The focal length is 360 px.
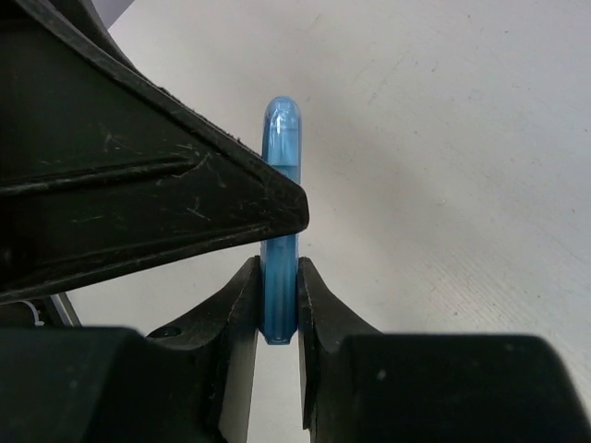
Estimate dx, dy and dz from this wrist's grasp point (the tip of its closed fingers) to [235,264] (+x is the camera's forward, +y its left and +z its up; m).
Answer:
(0.199, 0.051, -0.019)

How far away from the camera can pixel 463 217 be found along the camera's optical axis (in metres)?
0.29

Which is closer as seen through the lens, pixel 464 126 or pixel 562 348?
pixel 562 348

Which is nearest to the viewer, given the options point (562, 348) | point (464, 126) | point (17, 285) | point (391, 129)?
point (17, 285)

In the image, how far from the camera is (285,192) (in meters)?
0.10

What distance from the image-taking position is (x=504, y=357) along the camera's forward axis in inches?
1.31

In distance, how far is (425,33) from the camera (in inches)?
13.31

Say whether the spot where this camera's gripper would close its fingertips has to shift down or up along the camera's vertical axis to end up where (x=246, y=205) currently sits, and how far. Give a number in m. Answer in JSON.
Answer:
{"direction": "up", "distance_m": 0.023}

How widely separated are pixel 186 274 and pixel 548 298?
1.024 feet

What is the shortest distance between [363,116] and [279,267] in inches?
10.02

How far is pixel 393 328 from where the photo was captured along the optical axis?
28.9 centimetres

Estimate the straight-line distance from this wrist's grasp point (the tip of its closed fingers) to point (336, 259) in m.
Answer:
0.17

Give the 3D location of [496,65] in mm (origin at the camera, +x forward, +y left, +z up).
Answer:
(310, -174, 140)

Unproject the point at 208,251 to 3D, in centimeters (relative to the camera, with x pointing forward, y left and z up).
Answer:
(10.0, 2.4, -0.7)

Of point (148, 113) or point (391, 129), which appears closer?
point (148, 113)

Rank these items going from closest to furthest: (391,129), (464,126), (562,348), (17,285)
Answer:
1. (17,285)
2. (562,348)
3. (464,126)
4. (391,129)

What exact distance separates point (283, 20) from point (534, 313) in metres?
0.37

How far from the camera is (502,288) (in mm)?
270

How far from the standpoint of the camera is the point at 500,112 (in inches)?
11.78

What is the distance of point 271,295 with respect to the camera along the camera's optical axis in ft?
0.41

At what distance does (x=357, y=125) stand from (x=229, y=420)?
1.001ft

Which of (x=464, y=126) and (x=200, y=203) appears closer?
(x=200, y=203)

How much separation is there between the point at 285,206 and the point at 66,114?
5.9 cm

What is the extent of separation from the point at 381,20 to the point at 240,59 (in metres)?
0.16

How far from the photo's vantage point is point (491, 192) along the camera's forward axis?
0.29 metres

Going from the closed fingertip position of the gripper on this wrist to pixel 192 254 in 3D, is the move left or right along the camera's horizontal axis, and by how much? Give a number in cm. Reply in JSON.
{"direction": "left", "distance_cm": 2.2}

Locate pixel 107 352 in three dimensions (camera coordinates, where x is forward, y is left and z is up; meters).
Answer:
(0.033, 0.018, -0.012)
